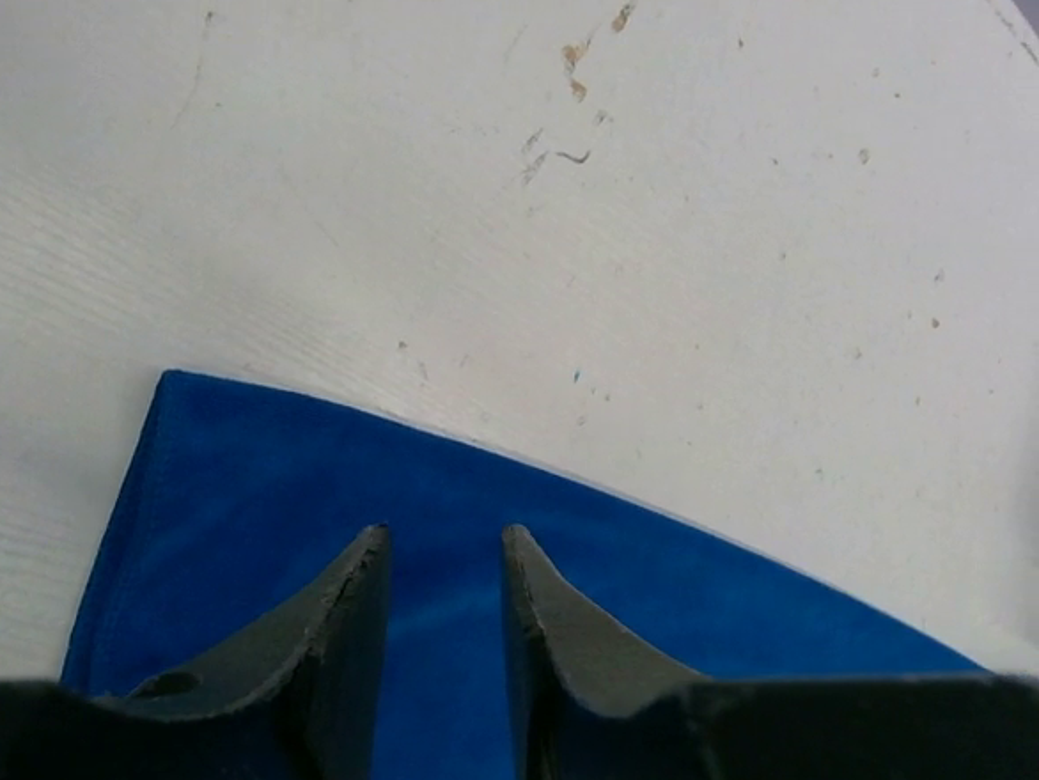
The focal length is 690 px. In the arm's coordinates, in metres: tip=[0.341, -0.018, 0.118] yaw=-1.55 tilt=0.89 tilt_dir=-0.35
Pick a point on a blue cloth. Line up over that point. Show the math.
Blue cloth: at (254, 483)
Where the gripper would land: (330, 476)
Offset right in the picture ≈ -0.026 m
Offset up in the picture ≈ -0.001 m
Picture right, in the arm's axes = (cos(yaw), sin(yaw)) = (cos(-1.55), sin(-1.55)) = (0.021, -1.000)
Picture up, in the arm's axes = (-sin(yaw), cos(yaw)) = (1.000, 0.021)
Move = offset right × picture right + offset up × picture up = -0.026 × (0.021, -1.000) + (-0.001) × (1.000, 0.021) = (-0.002, 0.026) m
Goal = tip + move = (0.341, -0.018) + (-0.002, 0.026) = (0.339, 0.008) m
Distance to move = √((-0.002)² + 0.026²) = 0.026 m
Lined up before the move (within 0.02 m)? 0.026 ≥ 0.02, so no
